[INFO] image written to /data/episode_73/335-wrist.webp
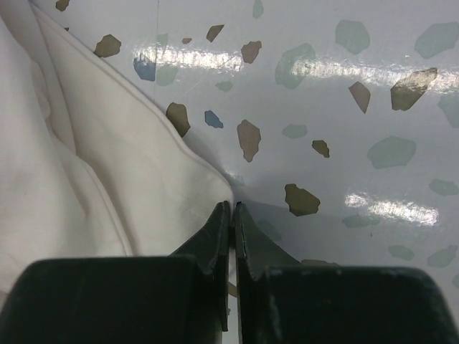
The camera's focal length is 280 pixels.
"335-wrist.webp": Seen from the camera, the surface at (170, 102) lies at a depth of 150mm.
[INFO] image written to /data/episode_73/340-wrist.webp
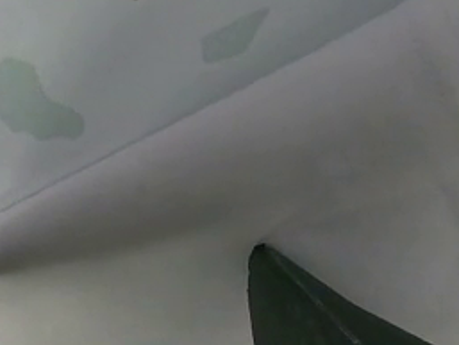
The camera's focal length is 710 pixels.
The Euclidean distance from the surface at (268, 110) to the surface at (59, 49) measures 44mm.
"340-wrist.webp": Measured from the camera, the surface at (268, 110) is 141mm away.
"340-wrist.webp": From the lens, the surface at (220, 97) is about 141mm away.
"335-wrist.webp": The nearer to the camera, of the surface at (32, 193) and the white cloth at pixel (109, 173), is the surface at (32, 193).
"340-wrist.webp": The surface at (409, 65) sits 136mm from the camera.
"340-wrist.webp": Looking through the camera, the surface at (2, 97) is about 144mm away.
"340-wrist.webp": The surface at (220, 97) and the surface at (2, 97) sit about 46mm from each other.
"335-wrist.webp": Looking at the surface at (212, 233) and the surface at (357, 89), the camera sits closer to the surface at (212, 233).
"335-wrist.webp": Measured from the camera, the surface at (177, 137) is 149mm away.
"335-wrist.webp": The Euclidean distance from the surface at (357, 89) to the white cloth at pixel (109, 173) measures 140mm.
